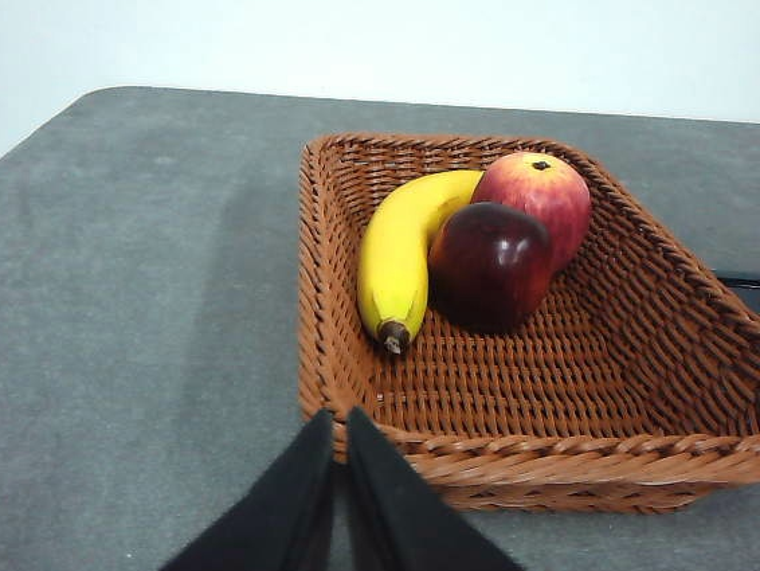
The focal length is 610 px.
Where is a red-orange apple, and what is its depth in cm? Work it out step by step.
Location: (535, 192)
Edges: (496, 161), (583, 241)
Size in pixels = sqrt((583 - 496)**2 + (241 - 161)**2) = 118 px
Actual size ~ 6.8 cm
Distance from the camera = focal length * actual size / size in pixels = 610 * 6.8 / 118 = 35.2 cm
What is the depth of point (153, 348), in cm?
32.1
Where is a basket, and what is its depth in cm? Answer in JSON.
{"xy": [532, 460], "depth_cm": 19.4}
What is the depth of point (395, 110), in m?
0.688
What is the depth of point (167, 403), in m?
0.287
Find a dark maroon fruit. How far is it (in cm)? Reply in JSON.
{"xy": [489, 262], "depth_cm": 29.8}
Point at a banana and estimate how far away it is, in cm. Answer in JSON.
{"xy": [400, 251], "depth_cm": 31.6}
